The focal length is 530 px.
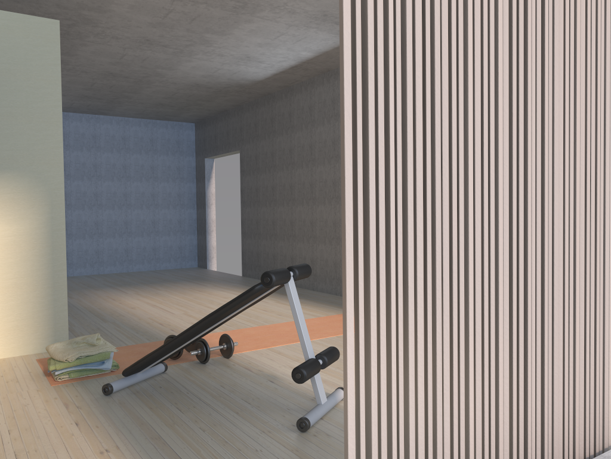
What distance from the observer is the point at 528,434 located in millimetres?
1482

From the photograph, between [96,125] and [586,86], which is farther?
[96,125]

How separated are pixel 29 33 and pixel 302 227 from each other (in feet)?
13.3

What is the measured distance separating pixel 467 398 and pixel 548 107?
838mm

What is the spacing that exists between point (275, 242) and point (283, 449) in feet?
18.0

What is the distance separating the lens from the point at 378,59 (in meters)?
1.16

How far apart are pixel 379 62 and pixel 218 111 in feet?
26.9

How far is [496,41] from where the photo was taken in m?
1.39

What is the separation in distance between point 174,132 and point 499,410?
9328 mm

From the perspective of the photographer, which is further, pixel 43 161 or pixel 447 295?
pixel 43 161

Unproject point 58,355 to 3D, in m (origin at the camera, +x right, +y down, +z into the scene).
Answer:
(-1.56, 0.80, 3.34)

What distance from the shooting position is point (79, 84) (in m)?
7.03

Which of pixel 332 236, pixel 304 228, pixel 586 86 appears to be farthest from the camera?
pixel 304 228

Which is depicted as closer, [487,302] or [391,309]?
[391,309]

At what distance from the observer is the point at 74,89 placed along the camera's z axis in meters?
7.29

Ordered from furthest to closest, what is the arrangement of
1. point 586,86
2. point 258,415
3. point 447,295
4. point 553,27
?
point 258,415, point 586,86, point 553,27, point 447,295

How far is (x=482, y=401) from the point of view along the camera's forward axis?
1.39m

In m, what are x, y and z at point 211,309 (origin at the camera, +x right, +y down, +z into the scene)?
(-1.02, 0.86, 5.72)

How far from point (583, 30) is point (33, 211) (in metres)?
3.74

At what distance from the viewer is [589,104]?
64.0 inches

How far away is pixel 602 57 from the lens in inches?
65.6

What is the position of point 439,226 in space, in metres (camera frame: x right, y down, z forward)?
(0.32, -0.01, 1.27)

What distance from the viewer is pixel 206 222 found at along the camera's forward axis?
9.85 m
